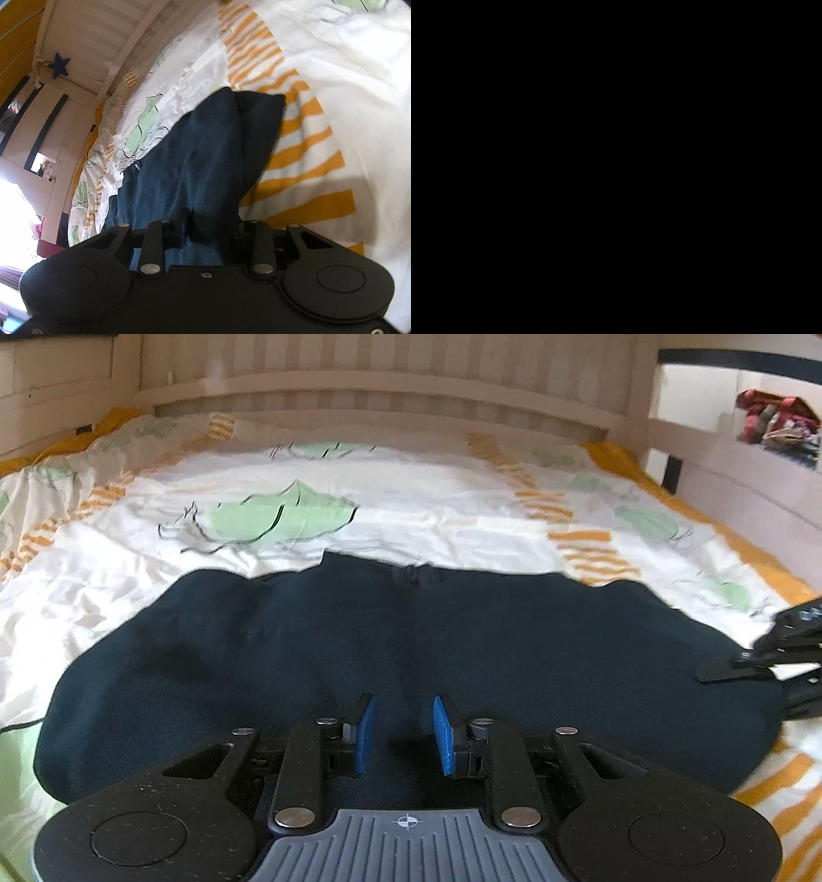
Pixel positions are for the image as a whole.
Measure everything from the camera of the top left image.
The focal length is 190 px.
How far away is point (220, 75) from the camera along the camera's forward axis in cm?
28.9

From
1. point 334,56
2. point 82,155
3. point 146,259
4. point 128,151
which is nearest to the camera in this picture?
point 146,259

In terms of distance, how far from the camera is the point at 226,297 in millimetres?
45

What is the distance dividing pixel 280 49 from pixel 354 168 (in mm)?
172

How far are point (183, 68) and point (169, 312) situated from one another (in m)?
0.527

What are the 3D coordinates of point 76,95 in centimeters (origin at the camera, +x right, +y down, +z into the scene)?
(-109.7, -60.6, 122.7)

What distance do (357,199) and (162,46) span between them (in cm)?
111.8

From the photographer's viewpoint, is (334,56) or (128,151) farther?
(128,151)

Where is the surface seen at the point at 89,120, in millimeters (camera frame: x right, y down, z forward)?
(-946, -382, 1272)

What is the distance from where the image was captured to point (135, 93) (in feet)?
3.055

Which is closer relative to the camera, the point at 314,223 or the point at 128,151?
the point at 314,223

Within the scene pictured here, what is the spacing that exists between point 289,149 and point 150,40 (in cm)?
126.9

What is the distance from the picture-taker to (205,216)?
0.114 metres

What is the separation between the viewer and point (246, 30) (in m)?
0.270

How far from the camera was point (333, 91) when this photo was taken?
11.7cm

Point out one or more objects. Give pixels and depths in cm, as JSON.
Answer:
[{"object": "blue star", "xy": [59, 63], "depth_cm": 100.7}]

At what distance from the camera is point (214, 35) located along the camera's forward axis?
0.393 m

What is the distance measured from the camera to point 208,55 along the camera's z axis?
36.0 cm
